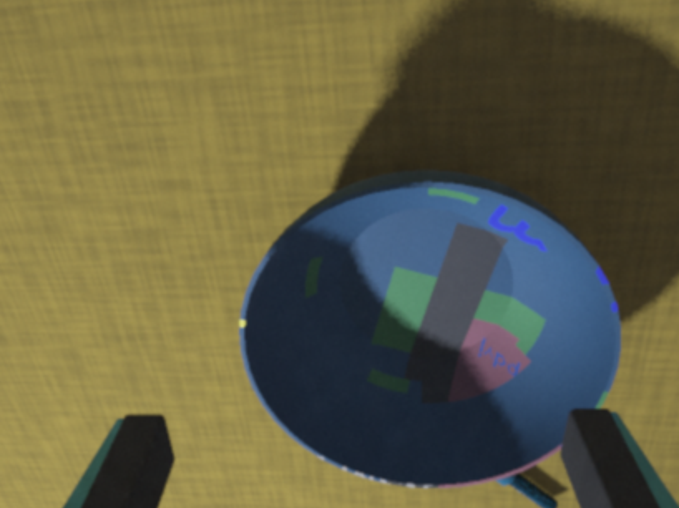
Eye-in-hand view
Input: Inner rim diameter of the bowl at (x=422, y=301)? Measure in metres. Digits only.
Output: 0.098
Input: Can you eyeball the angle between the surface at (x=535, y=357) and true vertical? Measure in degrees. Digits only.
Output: 40
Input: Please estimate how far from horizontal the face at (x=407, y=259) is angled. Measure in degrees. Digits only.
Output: 0
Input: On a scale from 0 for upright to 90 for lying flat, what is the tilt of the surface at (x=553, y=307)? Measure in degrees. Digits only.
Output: 42
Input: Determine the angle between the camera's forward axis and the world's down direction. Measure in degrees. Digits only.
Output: 29
